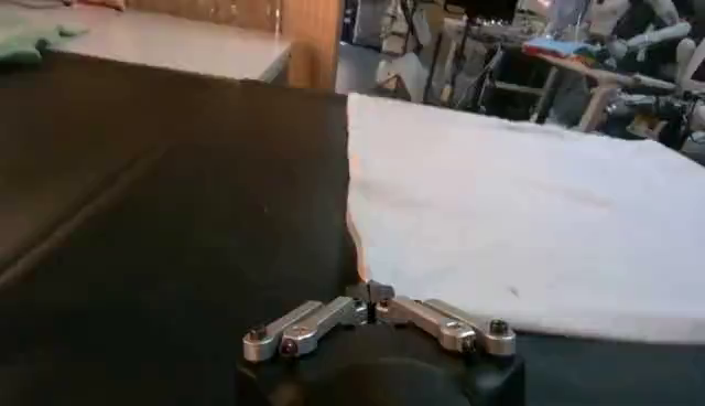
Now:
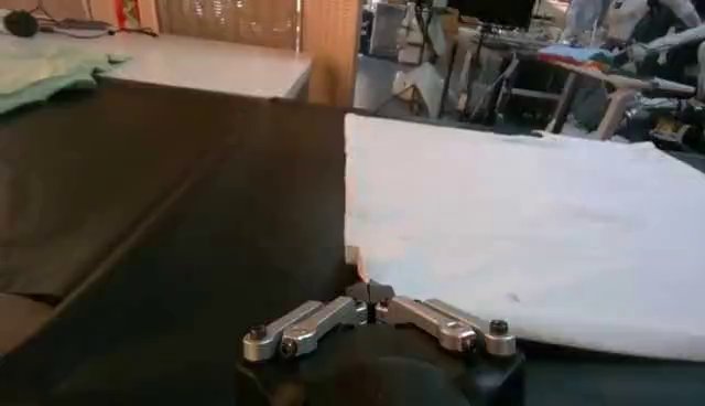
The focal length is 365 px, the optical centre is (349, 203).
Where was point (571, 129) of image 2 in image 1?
[552, 124]
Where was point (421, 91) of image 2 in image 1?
[404, 81]
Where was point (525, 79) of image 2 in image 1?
[508, 73]
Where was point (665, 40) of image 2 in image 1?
[645, 37]
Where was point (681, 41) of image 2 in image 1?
[660, 38]
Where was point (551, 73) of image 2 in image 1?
[534, 67]
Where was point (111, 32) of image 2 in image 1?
[67, 3]
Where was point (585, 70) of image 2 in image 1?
[569, 63]
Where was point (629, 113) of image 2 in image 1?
[609, 108]
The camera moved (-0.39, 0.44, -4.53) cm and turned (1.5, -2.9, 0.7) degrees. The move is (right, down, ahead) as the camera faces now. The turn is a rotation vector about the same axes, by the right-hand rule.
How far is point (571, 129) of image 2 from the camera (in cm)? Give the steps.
In image 1: (552, 124)
Lens distortion: small
Corrected for the turn = (552, 124) rotated by (-1.5, 2.9, -0.7) degrees = (575, 129)
Shift in x = 575 - 571 = 4 px, too small to triangulate
Depth by eye ≈ 278.6 cm
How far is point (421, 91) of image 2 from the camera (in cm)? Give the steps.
In image 1: (404, 81)
Lens distortion: small
Corrected for the turn = (404, 81) rotated by (-1.5, 2.9, -0.7) degrees = (421, 90)
Shift in y = 90 - 91 = -1 px, too small to triangulate
Depth by eye ≈ 341.0 cm
